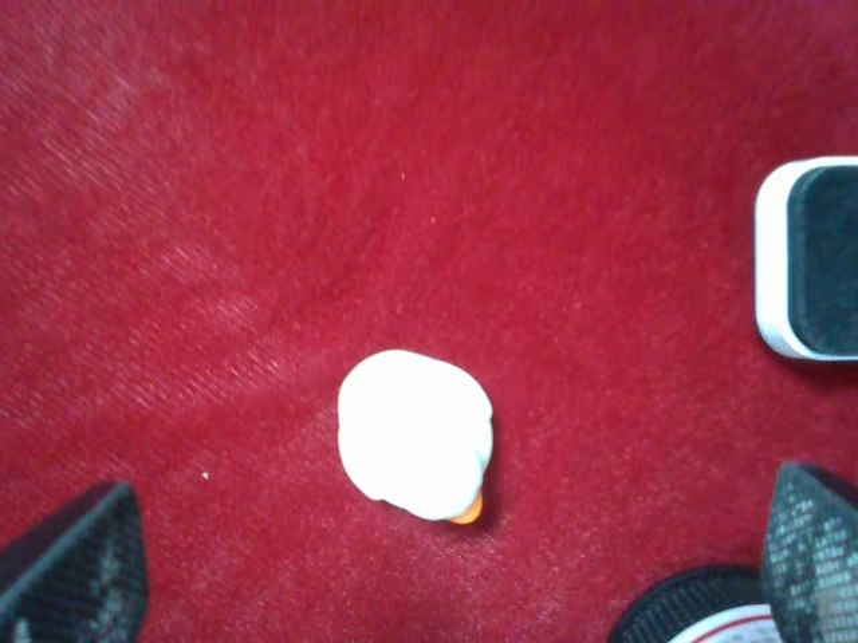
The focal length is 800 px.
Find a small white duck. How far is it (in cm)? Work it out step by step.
Location: (413, 452)
Edges: (338, 416), (491, 452)
Apparent span = √((491 - 338)² + (452 - 416)²) = 157 px
True span ≈ 4.6 cm
Depth = focal length · true span / apparent span = 800 · 4.6 / 157 = 23.4 cm
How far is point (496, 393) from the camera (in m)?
0.258
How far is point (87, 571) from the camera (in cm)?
10.7
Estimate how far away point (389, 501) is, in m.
0.239
